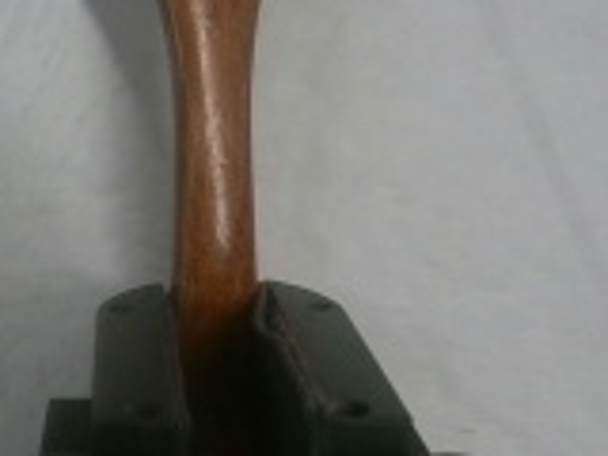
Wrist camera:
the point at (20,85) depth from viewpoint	11.0 cm
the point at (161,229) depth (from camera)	11.5 cm
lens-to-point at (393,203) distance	12.3 cm
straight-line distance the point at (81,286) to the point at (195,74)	3.9 cm
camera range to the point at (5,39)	11.0 cm
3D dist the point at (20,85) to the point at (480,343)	7.6 cm
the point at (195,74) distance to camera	9.0 cm
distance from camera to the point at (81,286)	11.3 cm
